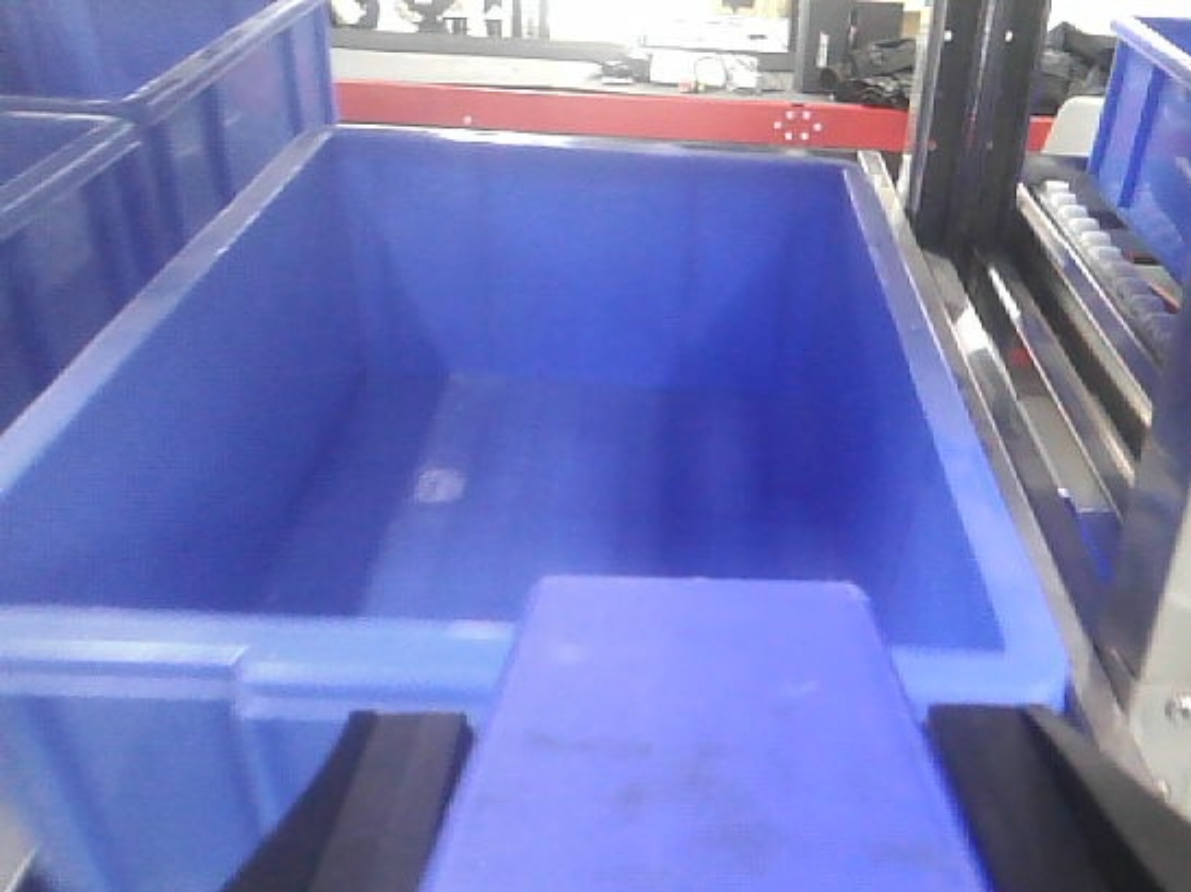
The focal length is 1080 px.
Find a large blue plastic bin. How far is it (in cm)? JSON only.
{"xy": [221, 81], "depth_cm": 90.5}
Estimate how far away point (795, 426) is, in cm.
72.4
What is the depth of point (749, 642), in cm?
10.3
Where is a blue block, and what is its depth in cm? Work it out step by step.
Position in the image: (705, 845)
Edges: (450, 812), (954, 812)
Size in pixels = 954 - 450 = 504 px
Real size: about 3.8 cm
Depth = focal length * real size / size in pixels = 1080 * 3.8 / 504 = 8.1 cm
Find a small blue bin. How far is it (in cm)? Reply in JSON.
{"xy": [79, 251], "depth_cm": 68.4}
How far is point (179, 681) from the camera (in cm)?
29.6
